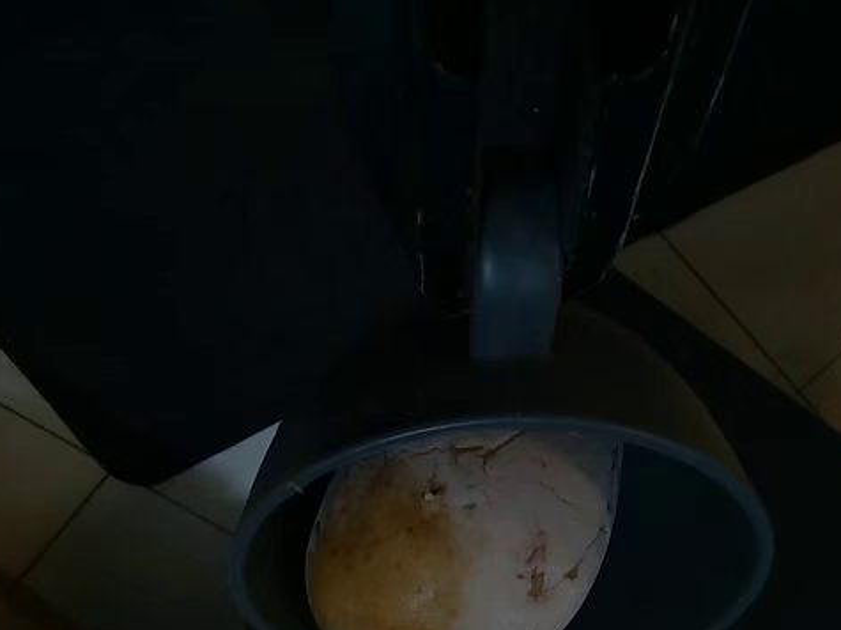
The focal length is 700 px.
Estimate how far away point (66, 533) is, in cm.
75.3
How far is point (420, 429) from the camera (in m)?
0.084
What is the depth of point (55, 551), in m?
0.761
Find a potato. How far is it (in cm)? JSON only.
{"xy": [459, 545], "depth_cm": 11.1}
